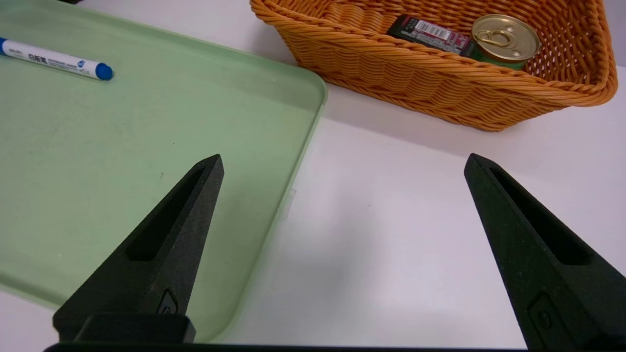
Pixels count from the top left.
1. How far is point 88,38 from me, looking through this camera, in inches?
13.4
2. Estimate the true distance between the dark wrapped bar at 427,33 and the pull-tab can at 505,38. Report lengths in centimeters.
8.6
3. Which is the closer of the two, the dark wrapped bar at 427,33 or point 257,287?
point 257,287
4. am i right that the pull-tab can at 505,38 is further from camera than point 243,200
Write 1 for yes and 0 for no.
1
